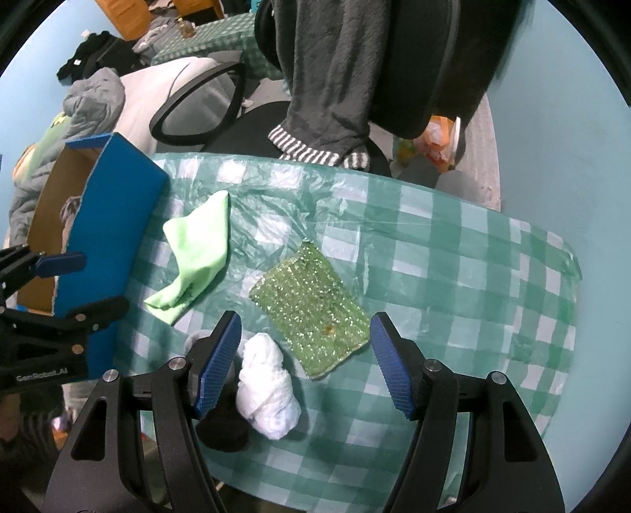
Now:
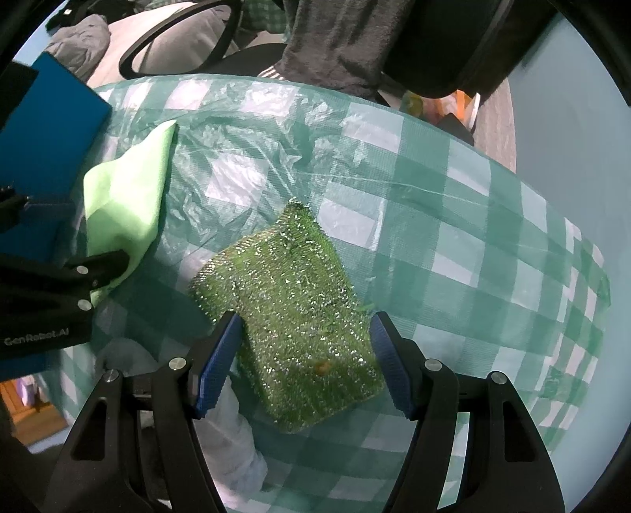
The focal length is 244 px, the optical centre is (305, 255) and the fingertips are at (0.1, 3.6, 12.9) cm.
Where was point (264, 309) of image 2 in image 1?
[294, 300]
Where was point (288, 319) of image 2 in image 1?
[308, 303]
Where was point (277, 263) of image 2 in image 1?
[299, 274]
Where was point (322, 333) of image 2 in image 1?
[327, 309]
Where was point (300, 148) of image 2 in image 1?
[308, 207]
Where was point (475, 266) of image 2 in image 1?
[424, 264]
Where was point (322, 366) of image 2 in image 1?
[330, 329]
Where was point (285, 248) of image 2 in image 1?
[303, 265]
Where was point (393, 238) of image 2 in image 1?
[366, 254]
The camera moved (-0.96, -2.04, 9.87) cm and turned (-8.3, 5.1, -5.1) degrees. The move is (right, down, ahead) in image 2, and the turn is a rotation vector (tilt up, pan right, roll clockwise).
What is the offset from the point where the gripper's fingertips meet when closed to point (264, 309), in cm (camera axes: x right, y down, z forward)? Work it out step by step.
In image 1: (294, 300)
Lens distortion: small
Without the rotation = (294, 300) rotated by (8.3, -5.1, 5.1) degrees = (270, 262)
Shift in y = 262 − 309 = -47 px
Pixels from centre = 262 − 255 = 7 px
Depth = (focal length × move down − pixels from centre × move ahead) ÷ shift = (244 × (-2.04) − 7 × 9.87) ÷ (-47) = (-497.76 − 69.09) ÷ (-47) = -566.85 ÷ (-47) = 12.1 cm
Right of the camera = (x − centre x) × depth ÷ focal length = (264 − 305) × 12.1 ÷ 244 = -2.0 cm
Down from the camera = (y − centre y) × depth ÷ focal length = (309 − 255) × 12.1 ÷ 244 = 2.7 cm
Offset = (right, down, depth) − fingertips = (-2.0, 2.7, 12.1) − (0.1, 3.6, 12.9) = (-2.1, -0.9, -0.8) cm
Would the fingertips close on that exact spot? maybe
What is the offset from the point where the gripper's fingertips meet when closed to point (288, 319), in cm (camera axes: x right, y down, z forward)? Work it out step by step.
In image 1: (308, 303)
Lens distortion: small
Without the rotation = (308, 303) rotated by (8.3, -5.1, 5.1) degrees = (284, 266)
Shift in y = 266 − 319 = -53 px
Pixels from centre = 266 − 255 = 11 px
Depth = (focal length × move down − pixels from centre × move ahead) ÷ shift = (244 × (-2.04) − 11 × 9.87) ÷ (-53) = (-497.76 − 108.57) ÷ (-53) = -606.33 ÷ (-53) = 11.4 cm
Right of the camera = (x − centre x) × depth ÷ focal length = (288 − 305) × 11.4 ÷ 244 = -0.8 cm
Down from the camera = (y − centre y) × depth ÷ focal length = (319 − 255) × 11.4 ÷ 244 = 3.0 cm
Offset = (right, down, depth) − fingertips = (-0.8, 3.0, 11.4) − (0.1, 3.6, 12.9) = (-0.9, -0.6, -1.5) cm
Would the fingertips close on that exact spot? yes
